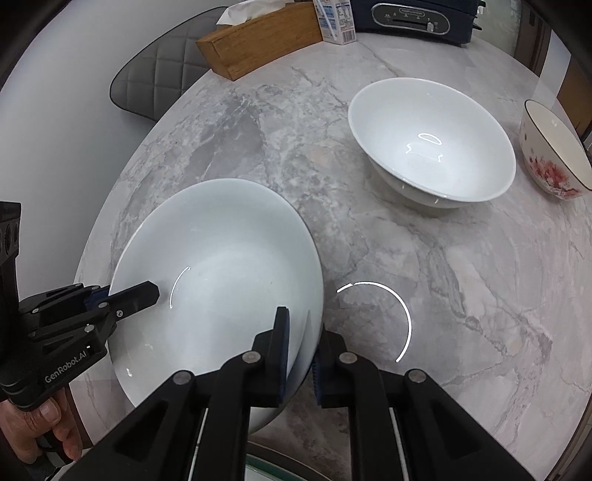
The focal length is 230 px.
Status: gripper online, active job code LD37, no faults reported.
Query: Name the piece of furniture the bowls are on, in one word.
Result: Table
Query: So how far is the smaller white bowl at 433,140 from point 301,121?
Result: My estimate is 5.3 inches.
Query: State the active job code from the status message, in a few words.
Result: LD37
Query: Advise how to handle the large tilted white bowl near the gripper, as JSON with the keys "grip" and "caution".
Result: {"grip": "hold the rim firmly but gently", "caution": "lower it slowly, as it may chip or slip"}
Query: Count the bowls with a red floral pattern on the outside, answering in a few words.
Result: One bowl
